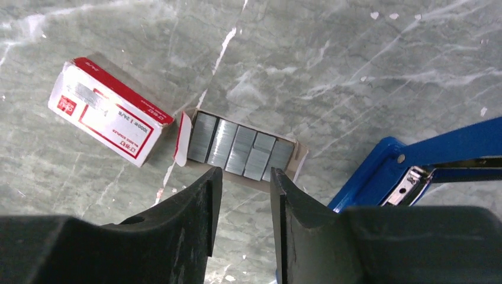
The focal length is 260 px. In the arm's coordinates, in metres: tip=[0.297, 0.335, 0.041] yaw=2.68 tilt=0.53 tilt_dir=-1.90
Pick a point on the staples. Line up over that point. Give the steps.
Staples: at (240, 151)
Going straight down, the gripper lands at: (249, 156)
Error right in the image ≈ -0.007 m
Error up in the image ≈ 0.002 m
Image right, in the arm's axes = (cos(yaw), sin(yaw)) = (cos(2.68), sin(2.68)) = (-0.895, 0.445)
Image up, in the arm's axes = (-sin(yaw), cos(yaw)) = (-0.445, -0.895)
Move = error right × image right + error up × image up = -0.007 × (-0.895, 0.445) + 0.002 × (-0.445, -0.895) = (0.005, -0.005) m
Goal = tip + move = (0.297, 0.335) + (0.005, -0.005) = (0.302, 0.330) m
Length of the move = √(0.005² + (-0.005)²) = 0.007 m
Already lined up (within 0.02 m)? 0.007 < 0.02, so yes
